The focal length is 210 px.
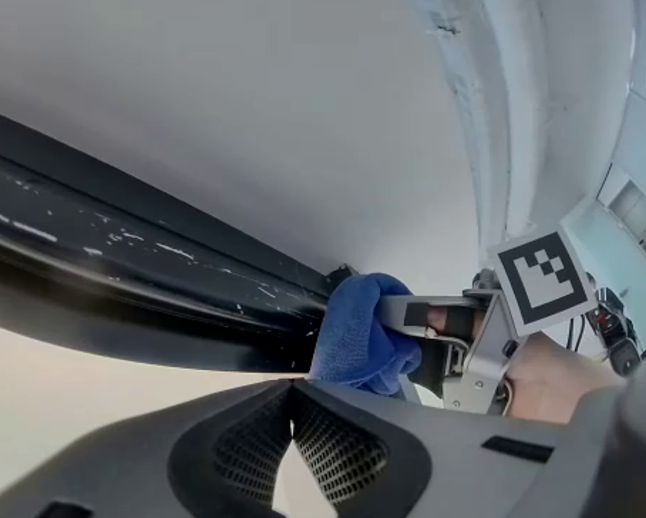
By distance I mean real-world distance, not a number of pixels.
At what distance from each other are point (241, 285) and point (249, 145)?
5.35 inches

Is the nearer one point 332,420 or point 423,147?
point 332,420

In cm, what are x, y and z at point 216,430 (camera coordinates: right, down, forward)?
(-3.3, 5.6, 5.2)

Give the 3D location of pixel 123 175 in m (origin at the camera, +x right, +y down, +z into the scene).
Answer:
(-0.189, -0.086, 0.150)

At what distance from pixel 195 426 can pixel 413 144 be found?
0.306m

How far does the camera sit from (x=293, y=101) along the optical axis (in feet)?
0.558

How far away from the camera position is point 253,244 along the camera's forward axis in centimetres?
27.0

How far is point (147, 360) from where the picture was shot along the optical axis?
9.1 centimetres

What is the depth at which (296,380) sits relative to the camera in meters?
0.097

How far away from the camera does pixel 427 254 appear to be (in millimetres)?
450

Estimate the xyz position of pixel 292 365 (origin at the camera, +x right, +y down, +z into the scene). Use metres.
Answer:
(-0.026, 0.098, 0.183)

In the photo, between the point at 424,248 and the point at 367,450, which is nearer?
the point at 367,450

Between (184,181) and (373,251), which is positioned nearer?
(184,181)

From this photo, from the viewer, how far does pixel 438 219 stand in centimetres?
36.7

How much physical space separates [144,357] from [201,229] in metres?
0.145

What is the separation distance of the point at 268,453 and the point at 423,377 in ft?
0.534

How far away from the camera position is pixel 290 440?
0.090 metres

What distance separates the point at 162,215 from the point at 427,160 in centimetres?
31.2

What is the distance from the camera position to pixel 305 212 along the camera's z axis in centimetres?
27.6

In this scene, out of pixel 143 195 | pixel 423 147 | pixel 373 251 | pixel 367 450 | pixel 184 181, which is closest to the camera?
pixel 367 450

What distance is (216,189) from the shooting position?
0.211 m

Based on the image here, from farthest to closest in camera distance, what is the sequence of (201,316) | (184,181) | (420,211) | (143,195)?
1. (420,211)
2. (184,181)
3. (143,195)
4. (201,316)

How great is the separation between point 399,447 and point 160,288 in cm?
13.4
